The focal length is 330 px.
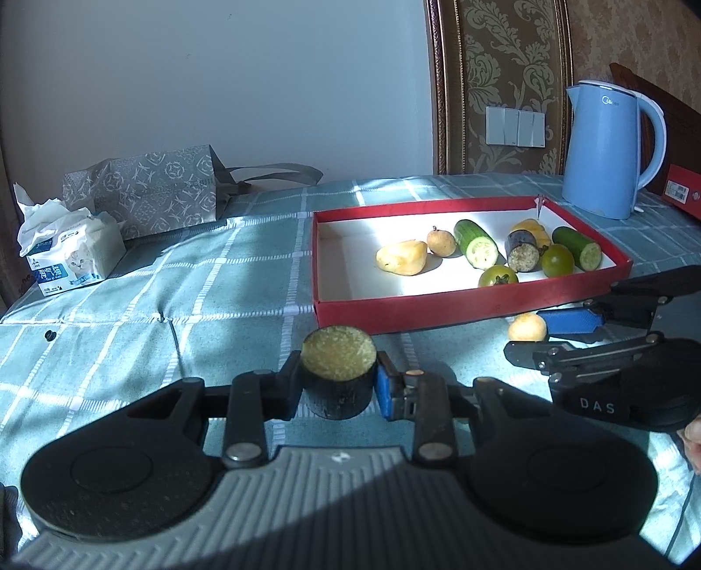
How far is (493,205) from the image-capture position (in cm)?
38.8

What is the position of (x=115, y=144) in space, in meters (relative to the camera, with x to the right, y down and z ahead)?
(-0.573, -0.340, 0.636)

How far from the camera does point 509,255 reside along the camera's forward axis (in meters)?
0.282

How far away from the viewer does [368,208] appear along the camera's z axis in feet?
1.248

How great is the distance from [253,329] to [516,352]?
198mm

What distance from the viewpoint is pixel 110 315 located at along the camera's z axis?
28.3cm

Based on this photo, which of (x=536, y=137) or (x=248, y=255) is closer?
(x=248, y=255)

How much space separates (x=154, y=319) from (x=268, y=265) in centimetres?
13.5

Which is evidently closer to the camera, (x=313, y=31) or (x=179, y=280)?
(x=179, y=280)

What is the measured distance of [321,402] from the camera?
0.440 ft

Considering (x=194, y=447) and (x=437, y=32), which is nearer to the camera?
(x=194, y=447)

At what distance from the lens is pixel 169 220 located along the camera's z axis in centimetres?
43.5

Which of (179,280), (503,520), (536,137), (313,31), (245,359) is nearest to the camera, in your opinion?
(503,520)

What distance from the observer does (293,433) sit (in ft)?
0.571

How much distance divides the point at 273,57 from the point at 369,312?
25.40 inches

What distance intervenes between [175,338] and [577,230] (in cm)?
44.4

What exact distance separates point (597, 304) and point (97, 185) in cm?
61.5

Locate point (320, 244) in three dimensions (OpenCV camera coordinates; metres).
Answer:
(-0.023, -0.039, 0.368)

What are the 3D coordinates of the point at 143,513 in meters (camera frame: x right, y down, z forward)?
(-0.034, 0.040, 0.037)

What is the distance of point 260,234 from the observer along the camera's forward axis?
419 millimetres

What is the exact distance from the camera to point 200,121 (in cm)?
64.4

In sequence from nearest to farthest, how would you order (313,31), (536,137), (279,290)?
(279,290)
(313,31)
(536,137)

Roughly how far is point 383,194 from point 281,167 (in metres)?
0.185
